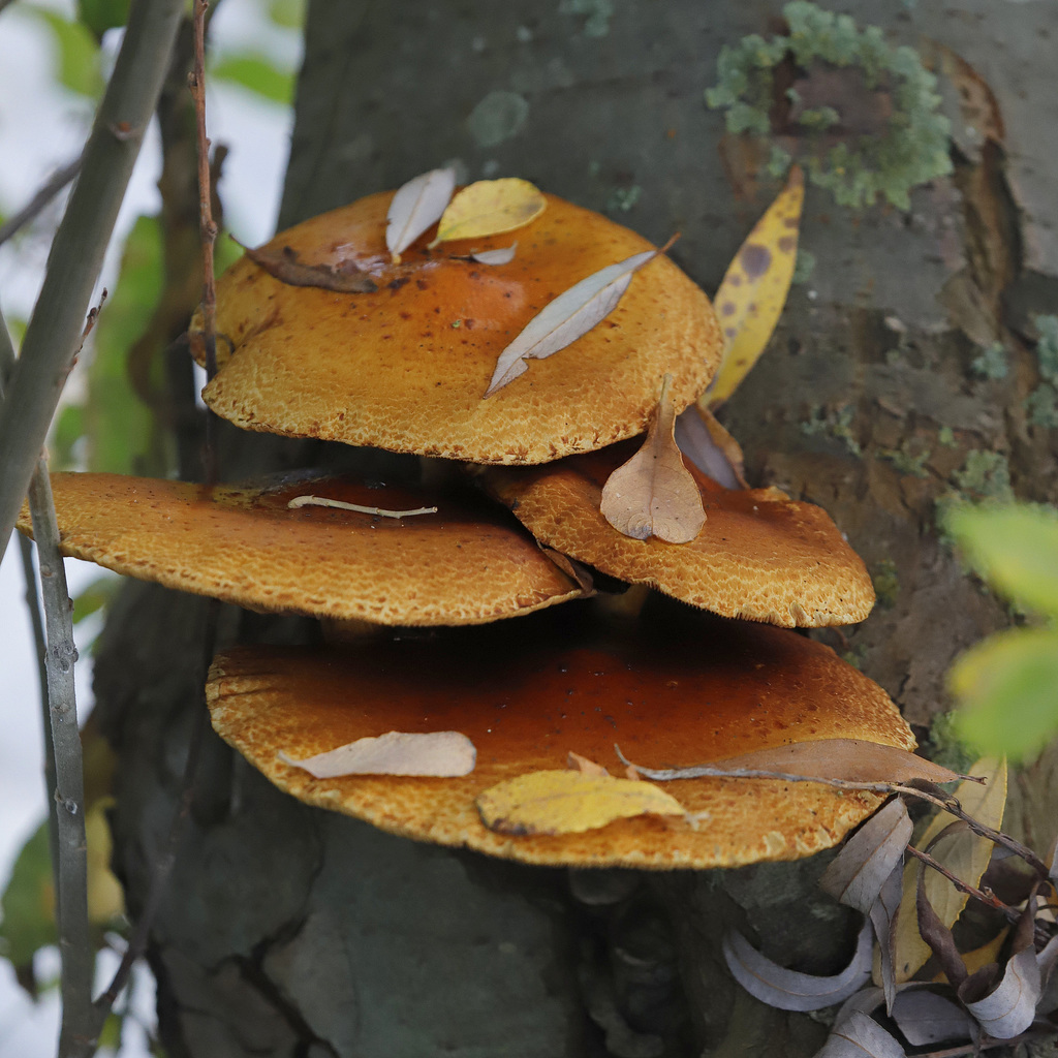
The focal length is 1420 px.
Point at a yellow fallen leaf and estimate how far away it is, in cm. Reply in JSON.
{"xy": [755, 288], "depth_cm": 31.0}
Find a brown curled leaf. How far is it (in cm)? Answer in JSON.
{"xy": [656, 487], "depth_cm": 25.1}
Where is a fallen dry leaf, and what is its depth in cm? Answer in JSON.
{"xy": [818, 764], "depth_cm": 23.8}
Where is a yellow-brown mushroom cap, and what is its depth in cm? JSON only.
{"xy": [566, 715], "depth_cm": 25.3}
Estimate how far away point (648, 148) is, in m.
0.328
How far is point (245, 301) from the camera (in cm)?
28.8
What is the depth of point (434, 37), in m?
0.356
